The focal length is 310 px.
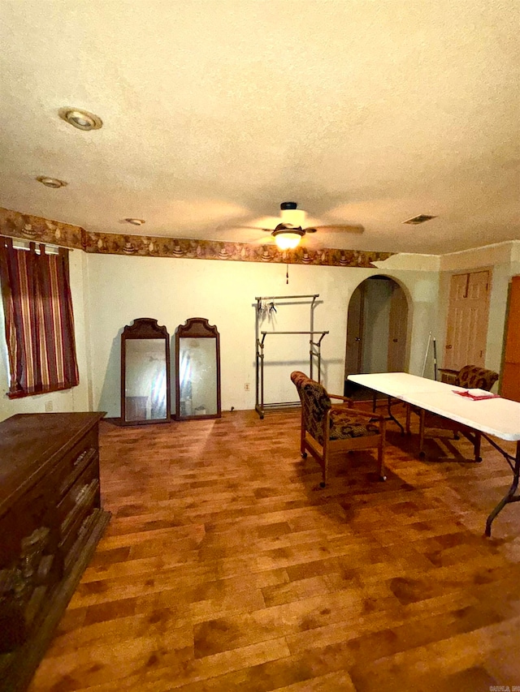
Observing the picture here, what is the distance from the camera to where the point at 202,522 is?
84.7 inches

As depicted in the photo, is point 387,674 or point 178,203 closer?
point 387,674

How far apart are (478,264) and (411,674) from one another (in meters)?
4.77

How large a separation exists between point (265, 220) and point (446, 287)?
3.49m

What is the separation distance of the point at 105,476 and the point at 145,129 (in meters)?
2.68

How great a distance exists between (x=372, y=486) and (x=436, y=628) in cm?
118

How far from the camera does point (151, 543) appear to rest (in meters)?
1.95

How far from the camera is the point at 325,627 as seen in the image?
1431 mm

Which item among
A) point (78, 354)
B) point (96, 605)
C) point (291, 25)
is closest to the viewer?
point (291, 25)

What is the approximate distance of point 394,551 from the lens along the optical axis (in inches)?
74.5

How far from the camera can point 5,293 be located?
9.57 ft

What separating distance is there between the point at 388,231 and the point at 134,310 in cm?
331

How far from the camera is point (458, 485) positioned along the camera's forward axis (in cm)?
260

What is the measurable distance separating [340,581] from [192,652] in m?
0.82

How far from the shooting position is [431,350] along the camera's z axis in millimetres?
5266

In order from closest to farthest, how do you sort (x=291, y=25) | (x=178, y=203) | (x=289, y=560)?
(x=291, y=25) < (x=289, y=560) < (x=178, y=203)

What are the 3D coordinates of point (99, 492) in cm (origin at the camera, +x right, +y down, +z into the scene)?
(-111, 101, 211)

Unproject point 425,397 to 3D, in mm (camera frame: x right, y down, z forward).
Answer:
(1418, 439, 2623)

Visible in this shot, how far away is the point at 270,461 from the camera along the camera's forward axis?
119 inches

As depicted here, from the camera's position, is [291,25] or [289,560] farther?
[289,560]

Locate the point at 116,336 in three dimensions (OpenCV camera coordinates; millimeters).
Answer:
(-1894, -129, 4039)

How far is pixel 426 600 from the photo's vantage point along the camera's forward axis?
1566mm

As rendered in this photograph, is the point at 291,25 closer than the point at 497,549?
Yes
